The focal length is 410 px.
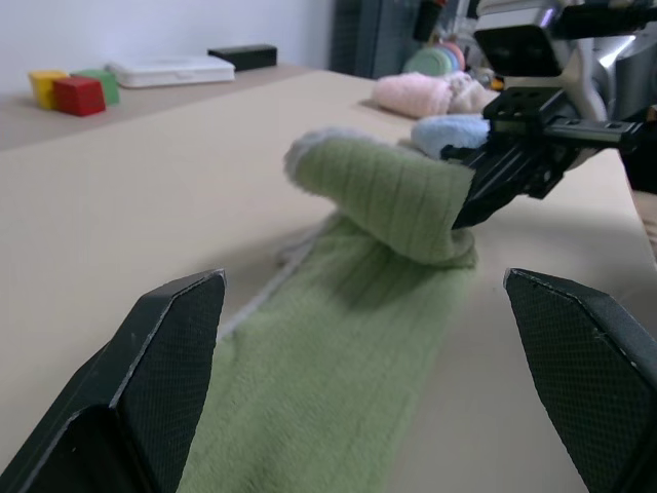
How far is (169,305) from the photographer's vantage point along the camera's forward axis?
0.073 meters

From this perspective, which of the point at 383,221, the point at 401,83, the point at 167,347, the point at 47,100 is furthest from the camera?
the point at 401,83

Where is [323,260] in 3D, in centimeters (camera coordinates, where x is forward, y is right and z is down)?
(26.6, -0.4, 0.6)

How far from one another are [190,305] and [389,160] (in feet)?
0.496

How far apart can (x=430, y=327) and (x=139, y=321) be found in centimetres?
18.6

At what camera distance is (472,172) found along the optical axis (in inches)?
8.25

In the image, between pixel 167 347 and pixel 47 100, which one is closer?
pixel 167 347

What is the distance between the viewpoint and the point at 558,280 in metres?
0.086

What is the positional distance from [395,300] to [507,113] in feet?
0.415

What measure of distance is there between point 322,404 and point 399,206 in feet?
0.340

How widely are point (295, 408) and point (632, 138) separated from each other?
20.4cm

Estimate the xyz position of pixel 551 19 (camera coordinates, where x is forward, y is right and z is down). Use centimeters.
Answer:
(19.1, 10.7, -11.3)

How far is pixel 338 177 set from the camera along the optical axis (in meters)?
0.212

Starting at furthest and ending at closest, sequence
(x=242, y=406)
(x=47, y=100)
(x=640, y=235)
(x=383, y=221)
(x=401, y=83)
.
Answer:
1. (x=401, y=83)
2. (x=47, y=100)
3. (x=640, y=235)
4. (x=383, y=221)
5. (x=242, y=406)

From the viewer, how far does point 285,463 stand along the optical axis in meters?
0.153

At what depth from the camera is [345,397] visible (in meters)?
0.180

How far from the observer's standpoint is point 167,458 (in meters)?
0.068

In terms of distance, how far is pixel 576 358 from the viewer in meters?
0.073

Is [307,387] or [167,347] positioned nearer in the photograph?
[167,347]

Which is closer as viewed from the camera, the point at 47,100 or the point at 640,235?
the point at 640,235

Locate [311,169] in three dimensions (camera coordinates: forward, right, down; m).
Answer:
(0.213, -0.010, -0.043)

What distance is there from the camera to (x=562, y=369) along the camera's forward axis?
7.8cm

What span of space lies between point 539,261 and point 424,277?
10.6 centimetres
